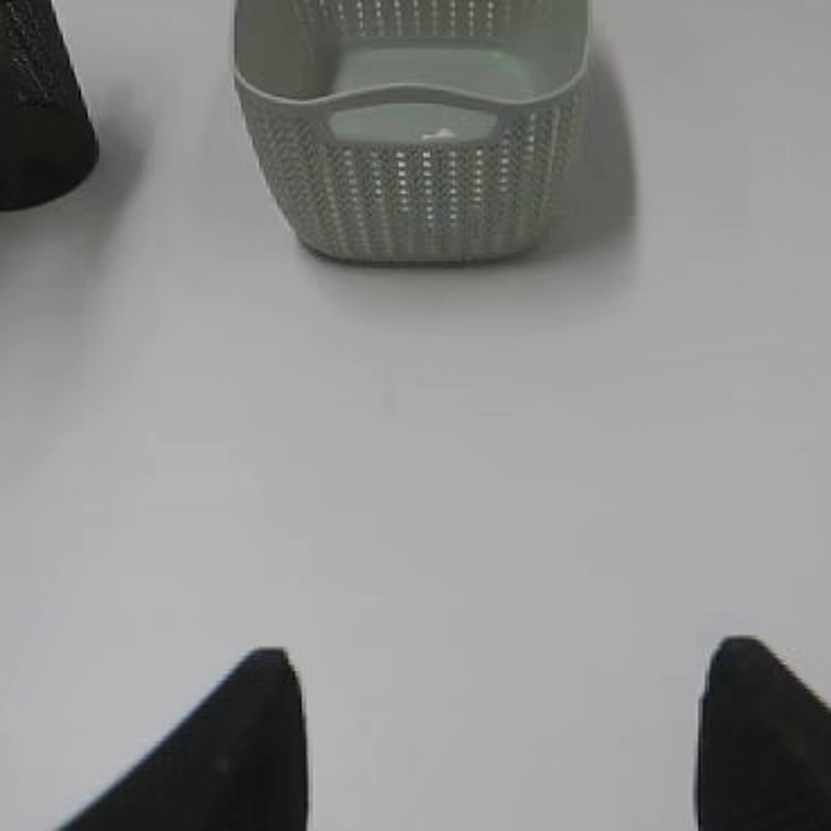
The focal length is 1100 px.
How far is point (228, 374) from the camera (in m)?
0.447
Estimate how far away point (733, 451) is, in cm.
42.4
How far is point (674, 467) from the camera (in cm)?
41.9
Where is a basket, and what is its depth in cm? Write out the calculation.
Pixel: (383, 181)
Edge pixels: (251, 131), (577, 131)
Size in pixels = 577 - 251 = 326 px
Physical size ≈ 13.0 cm
Depth = focal length * physical size / size in pixels = 1100 * 13.0 / 326 = 43.9 cm
